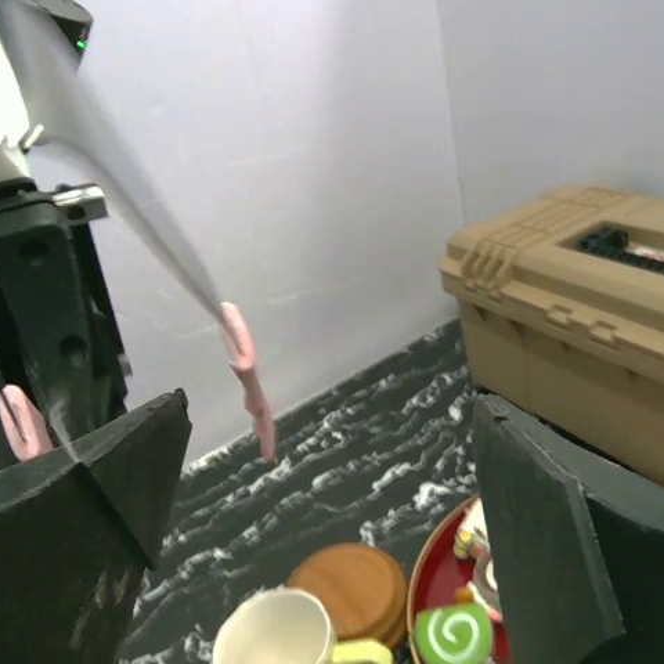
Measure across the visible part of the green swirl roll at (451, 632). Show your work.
True size ~ 6.0 cm
Edge pixels: (414, 632), (493, 632)
Apparent size = 493 - 414 = 79 px
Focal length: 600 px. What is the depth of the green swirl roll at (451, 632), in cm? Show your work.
Distance from the camera = focal length * true size / apparent size = 600 * 6.0 / 79 = 45.6 cm
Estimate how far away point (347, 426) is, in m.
0.779
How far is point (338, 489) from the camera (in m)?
0.682
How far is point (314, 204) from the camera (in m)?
0.820
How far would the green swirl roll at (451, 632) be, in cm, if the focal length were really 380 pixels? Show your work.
Distance from the camera = focal length * true size / apparent size = 380 * 6.0 / 79 = 28.9 cm
